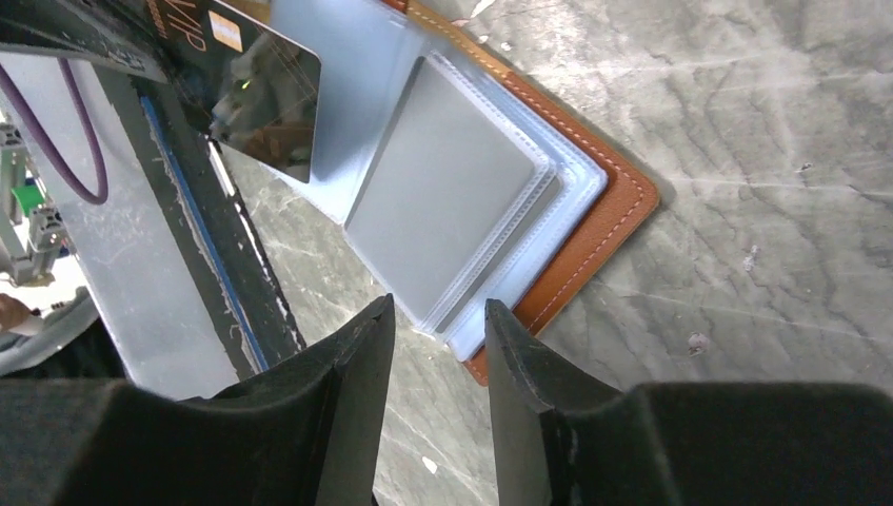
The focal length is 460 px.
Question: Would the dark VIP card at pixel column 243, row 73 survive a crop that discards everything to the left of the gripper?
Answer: no

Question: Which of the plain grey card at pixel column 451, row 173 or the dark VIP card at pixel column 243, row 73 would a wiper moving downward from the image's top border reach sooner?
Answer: the dark VIP card

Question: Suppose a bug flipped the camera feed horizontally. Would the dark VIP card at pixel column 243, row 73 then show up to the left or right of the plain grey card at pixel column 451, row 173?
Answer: right

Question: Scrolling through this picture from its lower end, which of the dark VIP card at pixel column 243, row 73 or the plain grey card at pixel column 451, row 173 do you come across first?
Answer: the plain grey card

